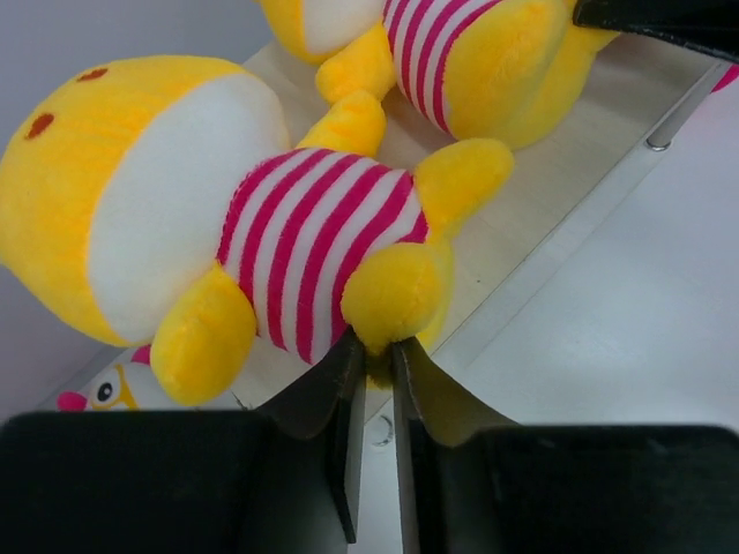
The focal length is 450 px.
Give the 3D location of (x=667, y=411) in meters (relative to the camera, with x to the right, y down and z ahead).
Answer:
(0.318, 0.145, 0.484)

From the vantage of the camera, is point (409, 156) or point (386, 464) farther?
point (386, 464)

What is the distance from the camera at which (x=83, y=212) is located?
13.6 centimetres

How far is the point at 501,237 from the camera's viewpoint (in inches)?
8.13

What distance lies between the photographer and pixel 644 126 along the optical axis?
8.54 inches

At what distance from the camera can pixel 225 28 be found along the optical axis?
418 millimetres

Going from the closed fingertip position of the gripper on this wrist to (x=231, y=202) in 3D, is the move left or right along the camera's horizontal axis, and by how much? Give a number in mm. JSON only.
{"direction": "left", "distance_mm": 50}

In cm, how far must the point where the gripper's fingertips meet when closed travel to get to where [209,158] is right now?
8.1

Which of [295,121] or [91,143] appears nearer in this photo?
[91,143]

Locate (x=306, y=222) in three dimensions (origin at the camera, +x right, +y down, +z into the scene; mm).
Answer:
(-22, -18, 143)

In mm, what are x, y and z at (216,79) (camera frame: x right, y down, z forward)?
(-55, -68, 154)

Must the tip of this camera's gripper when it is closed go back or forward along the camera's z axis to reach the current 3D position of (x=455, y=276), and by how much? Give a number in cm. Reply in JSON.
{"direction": "forward", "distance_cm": 5.3}

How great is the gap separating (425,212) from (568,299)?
0.446 metres

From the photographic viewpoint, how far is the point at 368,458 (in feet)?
1.661

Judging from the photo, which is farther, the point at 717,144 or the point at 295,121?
the point at 717,144

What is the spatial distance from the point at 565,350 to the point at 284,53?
434 mm

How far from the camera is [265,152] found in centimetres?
16.2

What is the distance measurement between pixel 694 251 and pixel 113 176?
617mm

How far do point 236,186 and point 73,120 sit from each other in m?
0.053

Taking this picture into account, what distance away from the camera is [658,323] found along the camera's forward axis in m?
0.517

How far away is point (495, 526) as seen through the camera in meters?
0.037

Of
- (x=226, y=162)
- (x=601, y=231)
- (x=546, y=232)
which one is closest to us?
(x=226, y=162)

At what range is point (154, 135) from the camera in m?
0.140

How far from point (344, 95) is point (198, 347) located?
0.121m

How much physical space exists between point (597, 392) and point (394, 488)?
0.819 ft

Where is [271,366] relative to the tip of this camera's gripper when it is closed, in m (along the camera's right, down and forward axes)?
(-0.047, 0.020, 0.051)

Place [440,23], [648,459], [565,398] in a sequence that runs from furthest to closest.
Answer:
[565,398] → [440,23] → [648,459]
